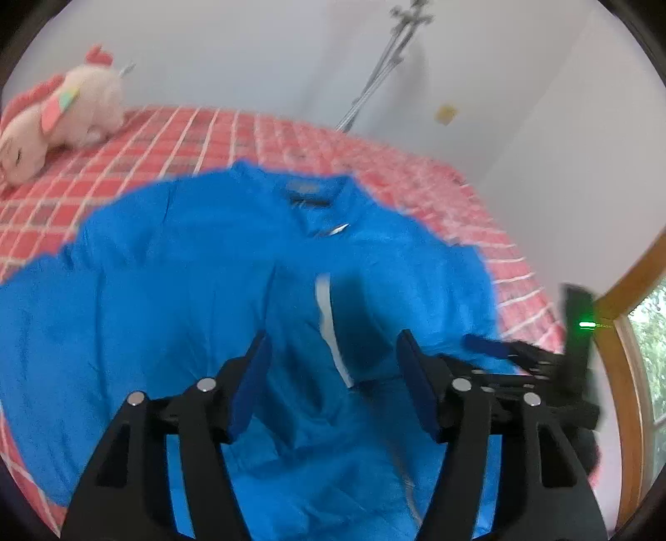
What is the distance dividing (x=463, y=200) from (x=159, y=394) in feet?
2.504

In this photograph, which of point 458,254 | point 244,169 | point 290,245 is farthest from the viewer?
point 458,254

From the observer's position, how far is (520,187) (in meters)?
1.095

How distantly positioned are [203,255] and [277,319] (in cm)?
8.7

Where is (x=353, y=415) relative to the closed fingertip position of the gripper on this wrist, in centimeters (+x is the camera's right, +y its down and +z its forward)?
(1.4, 6.6, 3.3)

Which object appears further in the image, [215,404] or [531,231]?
[531,231]

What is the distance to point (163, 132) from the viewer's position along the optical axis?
325 mm

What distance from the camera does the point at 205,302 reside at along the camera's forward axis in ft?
0.580

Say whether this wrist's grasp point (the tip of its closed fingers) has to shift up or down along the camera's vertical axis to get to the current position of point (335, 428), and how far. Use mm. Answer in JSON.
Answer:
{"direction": "down", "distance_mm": 70}

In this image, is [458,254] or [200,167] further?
[458,254]

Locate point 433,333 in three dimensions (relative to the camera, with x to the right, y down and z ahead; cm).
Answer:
(10.3, 6.3, 24.9)

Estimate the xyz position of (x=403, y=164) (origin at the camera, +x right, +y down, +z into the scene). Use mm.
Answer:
(180, -288, 611)

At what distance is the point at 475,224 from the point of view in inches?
21.96

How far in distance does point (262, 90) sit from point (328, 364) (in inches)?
37.82

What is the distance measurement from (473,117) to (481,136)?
0.482 ft

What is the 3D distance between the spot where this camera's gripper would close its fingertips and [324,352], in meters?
0.067

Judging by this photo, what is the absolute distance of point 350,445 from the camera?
0.477 feet

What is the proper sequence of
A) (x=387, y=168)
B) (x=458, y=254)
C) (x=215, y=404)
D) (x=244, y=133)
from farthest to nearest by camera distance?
(x=387, y=168) > (x=244, y=133) > (x=458, y=254) > (x=215, y=404)

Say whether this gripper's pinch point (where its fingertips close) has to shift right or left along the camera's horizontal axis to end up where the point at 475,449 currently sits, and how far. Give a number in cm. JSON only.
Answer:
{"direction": "right", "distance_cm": 3.6}

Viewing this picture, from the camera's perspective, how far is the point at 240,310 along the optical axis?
186 millimetres

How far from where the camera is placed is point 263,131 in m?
0.440

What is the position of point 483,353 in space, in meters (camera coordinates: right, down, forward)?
(0.167, 0.088, 0.242)

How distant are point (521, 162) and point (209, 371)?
5.310 ft

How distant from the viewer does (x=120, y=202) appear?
0.178 meters

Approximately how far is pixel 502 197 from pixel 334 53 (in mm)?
1171

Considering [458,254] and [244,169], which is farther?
[458,254]

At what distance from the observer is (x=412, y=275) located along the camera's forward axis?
0.978ft
